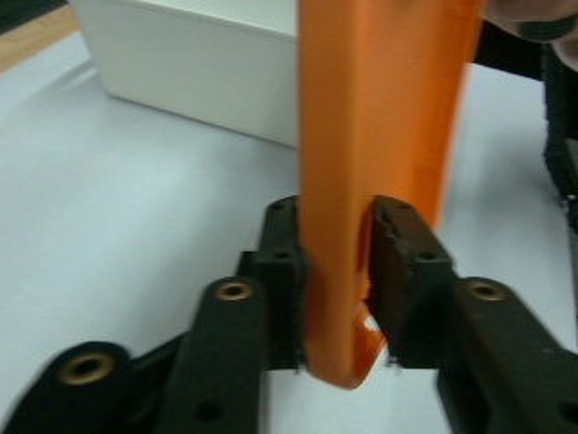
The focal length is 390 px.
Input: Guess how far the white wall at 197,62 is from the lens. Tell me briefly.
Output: From where the picture was taken, the white wall at 197,62 is about 28.3 centimeters away.
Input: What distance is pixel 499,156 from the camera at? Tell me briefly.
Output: In this image, the depth of pixel 499,156 is roughly 32.9 centimeters.
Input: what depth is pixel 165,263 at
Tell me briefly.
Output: Pixel 165,263 lies at roughly 24.2 centimeters from the camera.
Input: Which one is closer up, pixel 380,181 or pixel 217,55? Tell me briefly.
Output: Between pixel 380,181 and pixel 217,55, the one closer to the camera is pixel 380,181.
